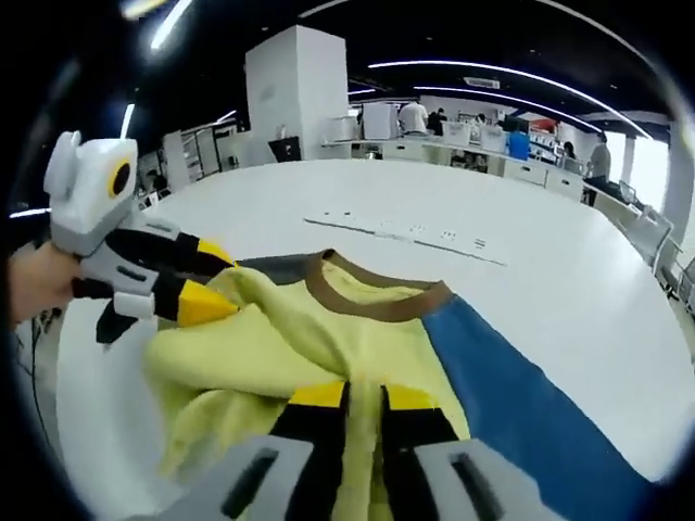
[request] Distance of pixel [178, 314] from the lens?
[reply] 11.4 cm
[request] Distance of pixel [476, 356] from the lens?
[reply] 14.0 cm
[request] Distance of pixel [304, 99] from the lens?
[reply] 201.6 cm
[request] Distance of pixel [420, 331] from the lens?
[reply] 16.0 cm
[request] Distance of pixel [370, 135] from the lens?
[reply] 200.1 cm
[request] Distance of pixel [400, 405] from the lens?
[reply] 8.4 cm
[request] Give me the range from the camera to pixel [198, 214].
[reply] 50.6 cm
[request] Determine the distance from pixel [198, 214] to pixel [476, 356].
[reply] 69.0 cm
